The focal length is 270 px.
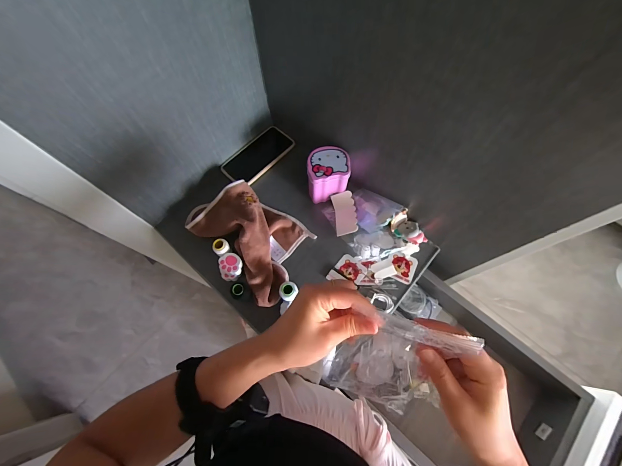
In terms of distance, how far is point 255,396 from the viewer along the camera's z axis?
29.8 centimetres

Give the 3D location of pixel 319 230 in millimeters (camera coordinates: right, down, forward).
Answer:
(18, -5, 550)

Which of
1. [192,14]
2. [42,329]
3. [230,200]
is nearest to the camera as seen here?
[192,14]

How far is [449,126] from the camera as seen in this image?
0.330m

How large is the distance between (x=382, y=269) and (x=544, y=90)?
346mm

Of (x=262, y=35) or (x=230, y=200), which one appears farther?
(x=230, y=200)

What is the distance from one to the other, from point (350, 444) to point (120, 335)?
1.124m

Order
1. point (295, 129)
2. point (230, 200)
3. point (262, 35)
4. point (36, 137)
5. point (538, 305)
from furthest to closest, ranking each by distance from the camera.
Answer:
1. point (538, 305)
2. point (295, 129)
3. point (230, 200)
4. point (262, 35)
5. point (36, 137)

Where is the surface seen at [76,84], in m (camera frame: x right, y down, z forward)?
(-0.268, -0.170, 0.309)

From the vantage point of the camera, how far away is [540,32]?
0.722 ft

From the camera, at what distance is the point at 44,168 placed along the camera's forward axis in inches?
15.55

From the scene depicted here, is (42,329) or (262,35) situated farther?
(42,329)

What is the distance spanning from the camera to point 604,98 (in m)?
0.219

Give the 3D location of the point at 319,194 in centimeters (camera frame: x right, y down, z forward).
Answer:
(1.7, -7.7, 53.7)

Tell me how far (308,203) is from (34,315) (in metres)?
1.190

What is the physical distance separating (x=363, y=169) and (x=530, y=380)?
54.7 cm

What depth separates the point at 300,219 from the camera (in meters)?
0.562

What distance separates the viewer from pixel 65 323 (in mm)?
1056

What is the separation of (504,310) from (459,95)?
1.156 m

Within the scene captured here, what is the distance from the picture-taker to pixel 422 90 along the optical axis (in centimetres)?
32.1

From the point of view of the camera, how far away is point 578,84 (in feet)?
0.738

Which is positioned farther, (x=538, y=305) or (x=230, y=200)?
(x=538, y=305)

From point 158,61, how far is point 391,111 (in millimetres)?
326
